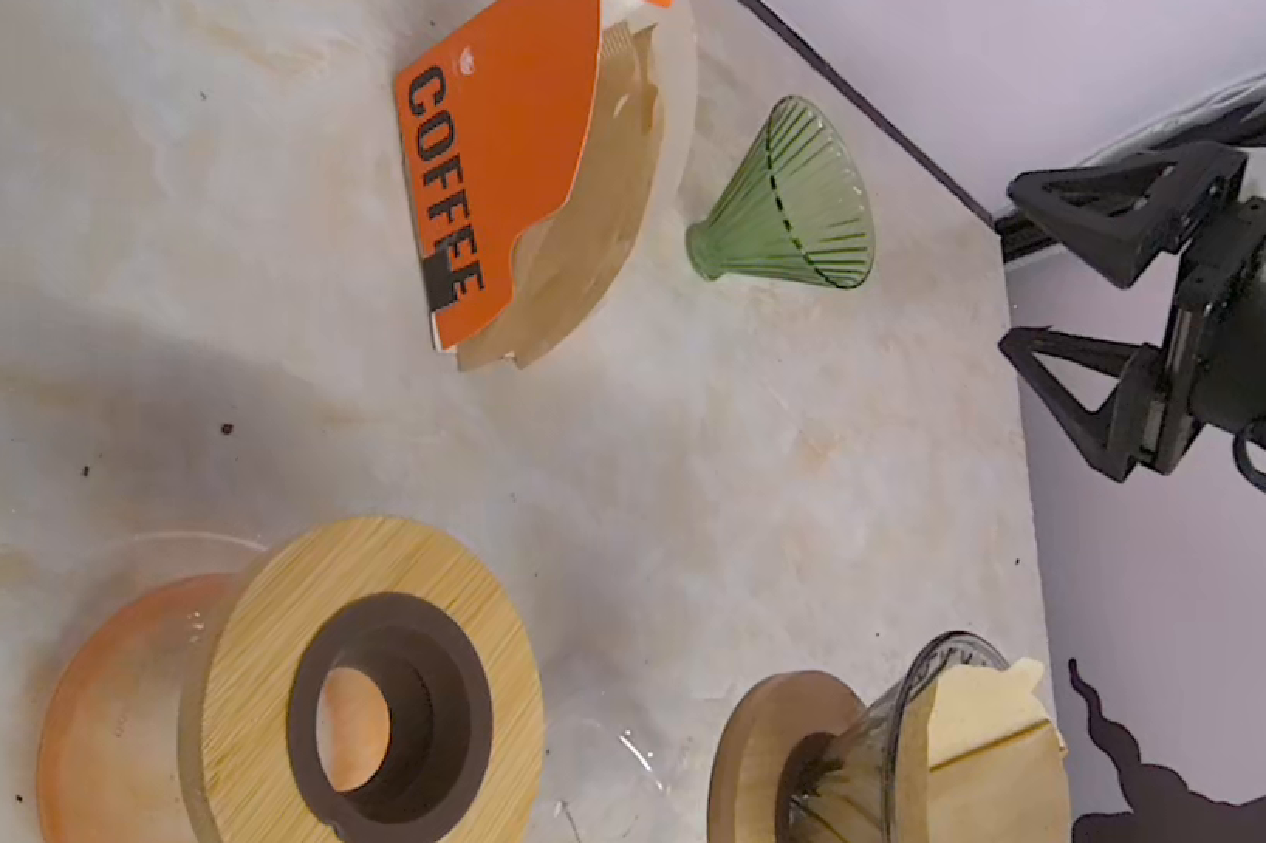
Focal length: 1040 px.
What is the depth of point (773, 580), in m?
0.565
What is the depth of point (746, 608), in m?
0.542
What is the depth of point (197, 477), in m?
0.337
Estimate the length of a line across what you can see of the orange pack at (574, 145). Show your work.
True span ≈ 11.7 cm
Opposite edges: (404, 170), (690, 129)
Apparent span = √((690 - 404)² + (170 - 129)²) = 289 px
